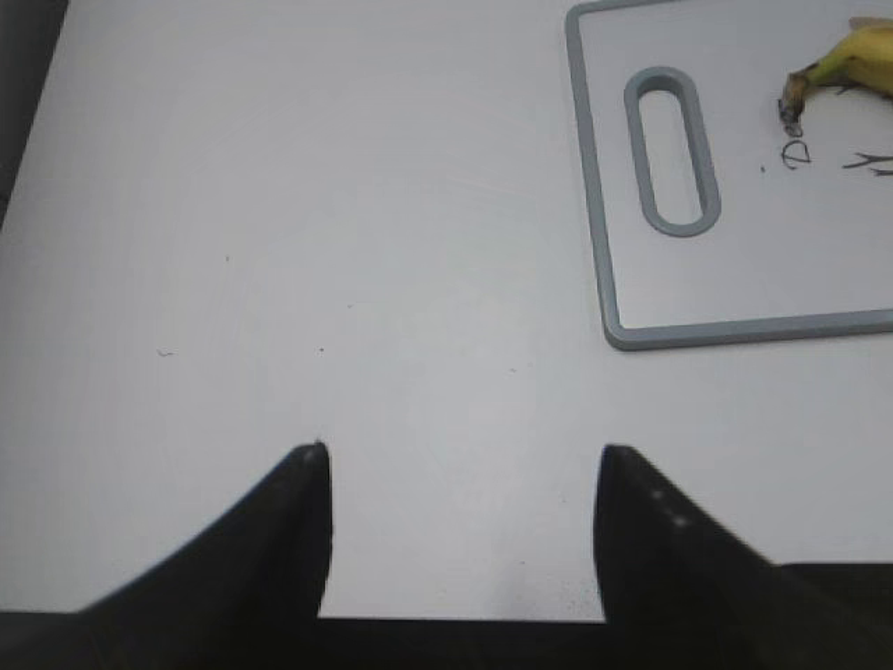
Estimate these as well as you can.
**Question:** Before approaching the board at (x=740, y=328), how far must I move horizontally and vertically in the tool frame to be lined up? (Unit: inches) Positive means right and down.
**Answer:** 5.5, 2.0

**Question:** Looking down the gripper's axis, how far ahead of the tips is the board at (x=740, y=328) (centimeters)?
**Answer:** 21.2

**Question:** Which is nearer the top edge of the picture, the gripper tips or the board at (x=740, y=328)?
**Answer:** the board at (x=740, y=328)

